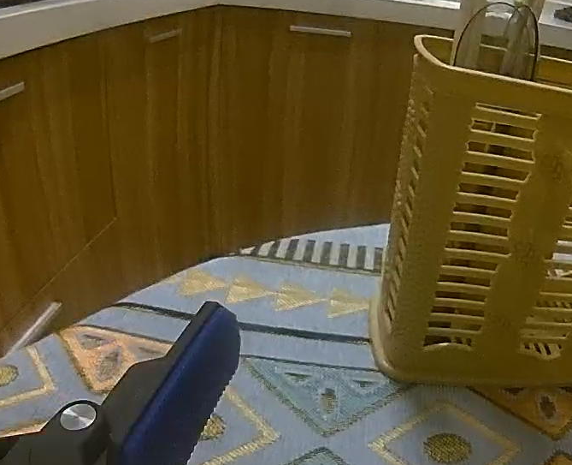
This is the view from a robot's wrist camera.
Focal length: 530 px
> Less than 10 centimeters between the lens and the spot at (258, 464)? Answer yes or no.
no
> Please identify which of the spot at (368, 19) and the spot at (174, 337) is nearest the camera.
the spot at (174, 337)
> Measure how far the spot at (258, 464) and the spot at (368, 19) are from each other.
108.1 centimeters
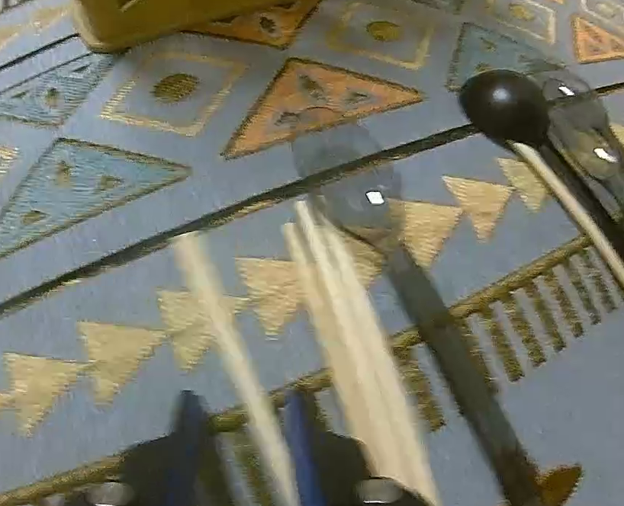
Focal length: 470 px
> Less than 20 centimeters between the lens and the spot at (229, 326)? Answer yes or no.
yes
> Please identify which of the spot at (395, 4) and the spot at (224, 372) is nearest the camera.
the spot at (224, 372)
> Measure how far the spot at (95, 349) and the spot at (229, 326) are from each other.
4.2 centimeters
